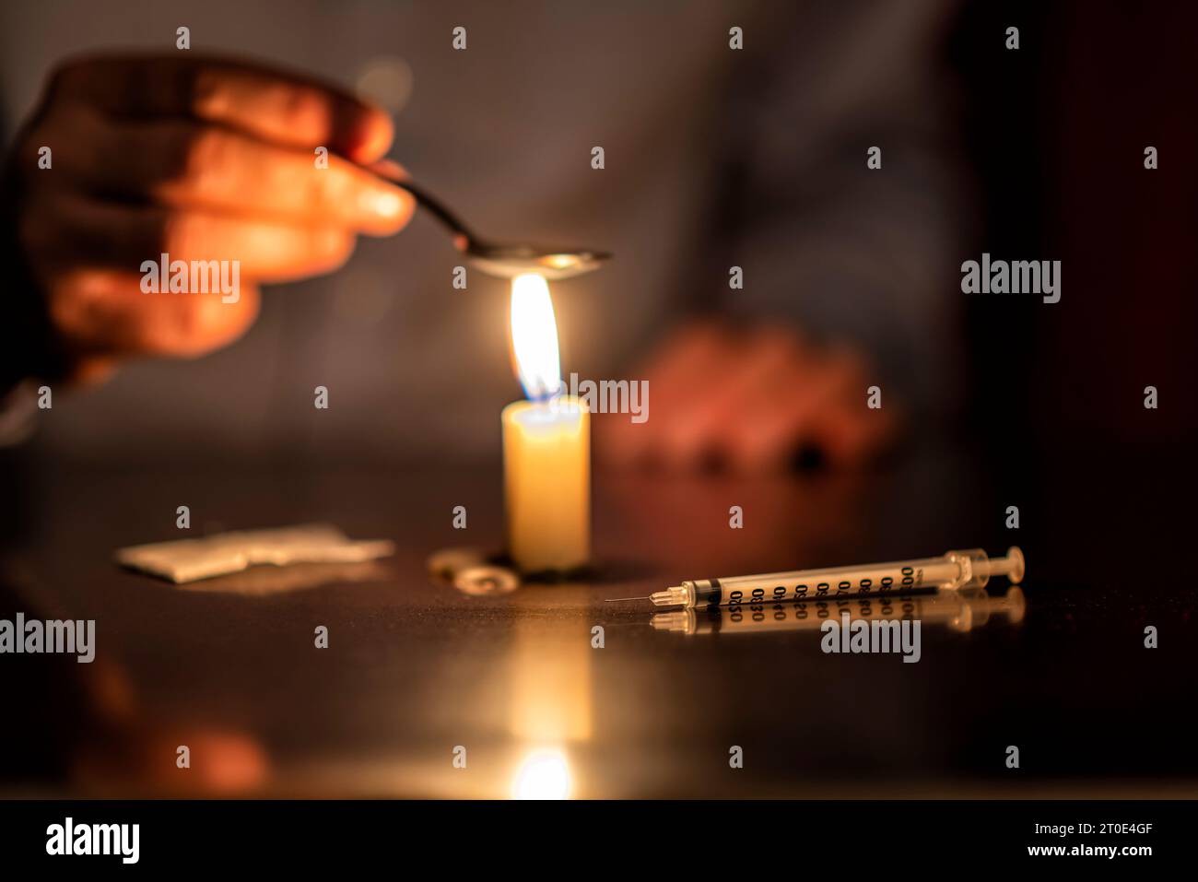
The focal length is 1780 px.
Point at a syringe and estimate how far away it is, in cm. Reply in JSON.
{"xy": [846, 582], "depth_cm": 49.9}
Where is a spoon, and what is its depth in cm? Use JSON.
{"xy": [506, 253], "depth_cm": 51.9}
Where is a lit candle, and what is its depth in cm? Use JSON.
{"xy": [544, 446], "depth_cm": 53.1}
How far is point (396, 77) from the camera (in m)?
0.780
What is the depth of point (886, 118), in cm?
78.8
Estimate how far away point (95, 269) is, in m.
0.648
